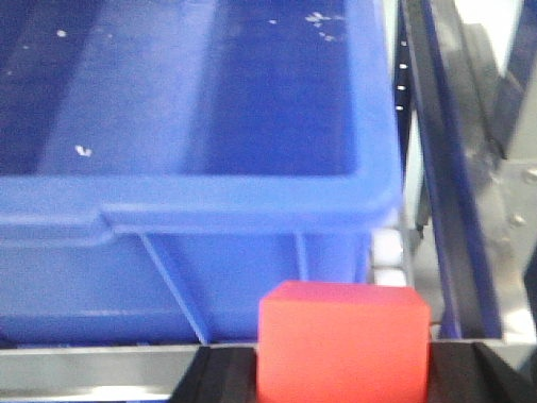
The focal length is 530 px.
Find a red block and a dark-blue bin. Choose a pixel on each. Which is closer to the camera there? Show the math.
Red block: pixel (343, 346), depth ≈ 10.1 cm
Dark-blue bin: pixel (199, 154), depth ≈ 44.0 cm
Comparison: 10.1 < 44.0
Closer to the camera: red block
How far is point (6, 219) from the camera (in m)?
0.192
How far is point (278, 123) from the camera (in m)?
0.463
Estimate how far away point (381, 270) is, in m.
0.415
